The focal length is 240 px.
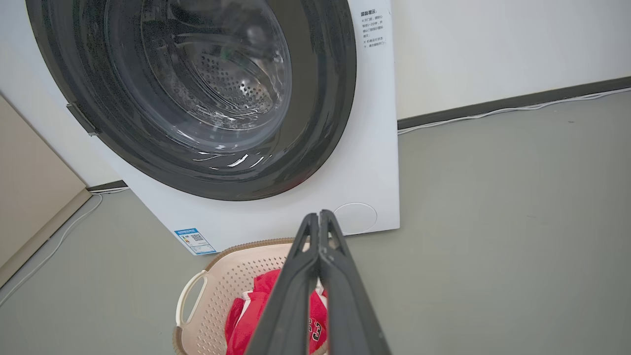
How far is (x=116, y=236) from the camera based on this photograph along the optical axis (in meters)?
1.03

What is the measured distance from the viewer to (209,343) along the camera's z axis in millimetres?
507

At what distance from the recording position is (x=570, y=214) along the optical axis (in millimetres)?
596

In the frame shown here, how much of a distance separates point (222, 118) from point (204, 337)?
0.46m

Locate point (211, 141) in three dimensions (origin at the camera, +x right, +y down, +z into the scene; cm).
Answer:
(-22.0, -12.0, 51.1)

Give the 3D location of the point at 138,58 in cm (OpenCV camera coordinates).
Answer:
(-32.1, -25.2, 42.7)

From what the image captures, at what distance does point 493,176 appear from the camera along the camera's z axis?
75.7 centimetres

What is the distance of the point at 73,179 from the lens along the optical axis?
1324 mm

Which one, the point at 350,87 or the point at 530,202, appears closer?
the point at 350,87

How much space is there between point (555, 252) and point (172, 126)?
88.9cm

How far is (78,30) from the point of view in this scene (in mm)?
357

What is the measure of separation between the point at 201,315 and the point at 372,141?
0.52m

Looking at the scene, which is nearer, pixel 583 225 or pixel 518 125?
pixel 583 225

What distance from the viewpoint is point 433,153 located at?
36.42 inches

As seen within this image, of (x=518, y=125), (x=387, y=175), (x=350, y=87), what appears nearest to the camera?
(x=350, y=87)

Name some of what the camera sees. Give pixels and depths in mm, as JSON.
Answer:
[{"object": "basket", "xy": [222, 276], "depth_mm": 574}]

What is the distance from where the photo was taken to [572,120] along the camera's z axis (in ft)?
2.84

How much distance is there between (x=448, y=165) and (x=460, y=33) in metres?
0.47
